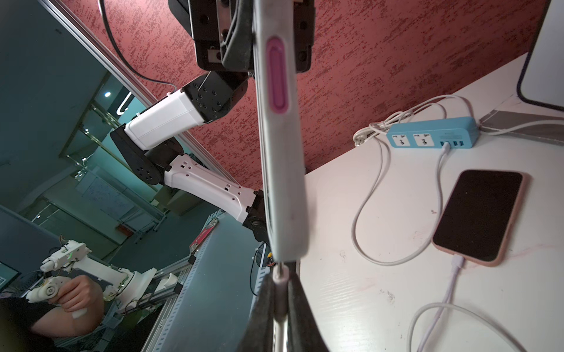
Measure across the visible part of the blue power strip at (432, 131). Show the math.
True size: about 5.5 cm
Edge pixels: (432, 120), (432, 147)
Apparent size = 147 - 120 = 27 px
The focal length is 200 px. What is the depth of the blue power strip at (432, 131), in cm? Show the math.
Distance = focal length * true size / apparent size = 200 * 5.5 / 27 = 40.7 cm
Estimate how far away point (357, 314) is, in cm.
31.5
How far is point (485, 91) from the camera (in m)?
0.45
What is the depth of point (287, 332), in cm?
7.6
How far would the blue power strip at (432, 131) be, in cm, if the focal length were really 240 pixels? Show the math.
Distance = focal length * true size / apparent size = 240 * 5.5 / 27 = 48.9 cm
